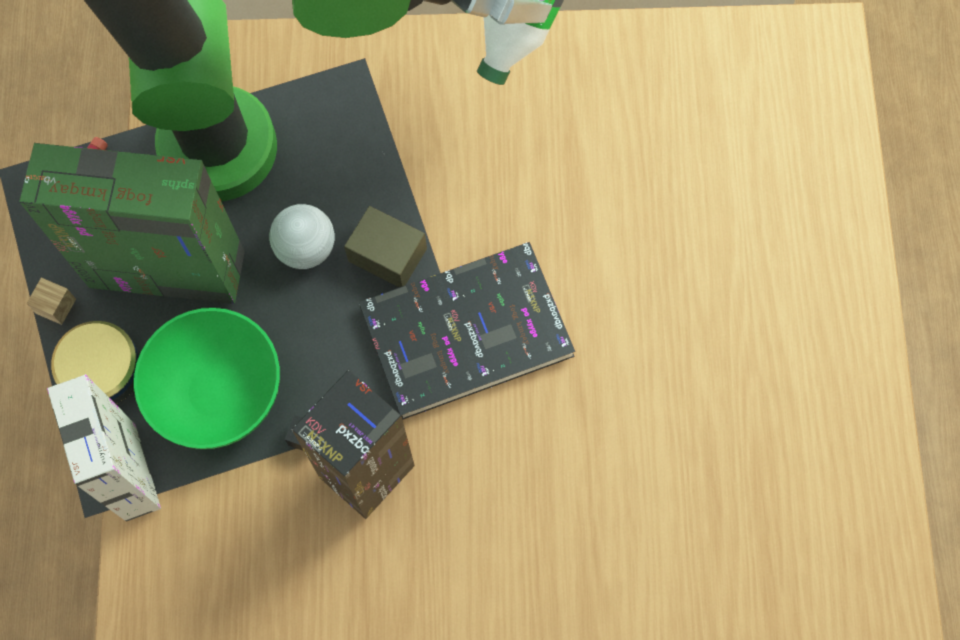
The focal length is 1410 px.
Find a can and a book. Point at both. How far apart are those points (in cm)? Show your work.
Can: at (97, 358), depth ~ 141.3 cm
Book: at (466, 330), depth ~ 143.4 cm
Offset in the image plane ~ 37.2 cm
Depth offset = 143.4 - 141.3 = 2.1 cm
Straight-line distance = sqrt(offset in the image plane**2 + depth offset**2) = sqrt(37.2**2 + 2.1**2) = 37.3 cm
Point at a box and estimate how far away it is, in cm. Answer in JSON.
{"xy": [356, 443], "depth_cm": 121.4}
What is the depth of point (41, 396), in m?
2.247
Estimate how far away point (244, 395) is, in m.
1.430
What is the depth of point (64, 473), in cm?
220.6
